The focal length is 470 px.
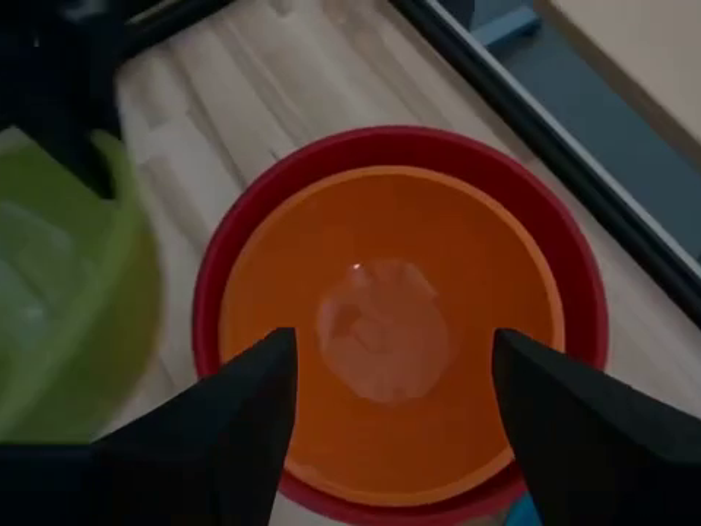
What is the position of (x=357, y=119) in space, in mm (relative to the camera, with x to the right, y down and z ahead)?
(7, -144, 476)

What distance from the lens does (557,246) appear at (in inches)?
12.35

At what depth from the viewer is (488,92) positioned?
1.515 feet

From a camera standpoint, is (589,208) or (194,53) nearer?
(589,208)

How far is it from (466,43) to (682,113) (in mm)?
206

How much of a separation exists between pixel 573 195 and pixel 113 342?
1.287ft

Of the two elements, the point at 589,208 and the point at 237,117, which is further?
the point at 237,117

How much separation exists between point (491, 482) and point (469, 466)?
0.015 meters

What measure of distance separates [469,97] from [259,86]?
21.8 cm

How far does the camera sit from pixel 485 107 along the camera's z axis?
18.38 inches

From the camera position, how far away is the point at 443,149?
34.1 centimetres

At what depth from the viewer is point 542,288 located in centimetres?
30.6

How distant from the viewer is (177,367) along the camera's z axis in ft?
1.320

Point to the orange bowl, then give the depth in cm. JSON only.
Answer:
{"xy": [389, 322], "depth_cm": 37.6}

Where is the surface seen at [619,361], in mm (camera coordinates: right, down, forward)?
(213, 78, 373)

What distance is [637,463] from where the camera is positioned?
0.196 feet

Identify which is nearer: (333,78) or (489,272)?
(489,272)

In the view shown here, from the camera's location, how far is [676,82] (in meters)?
0.415
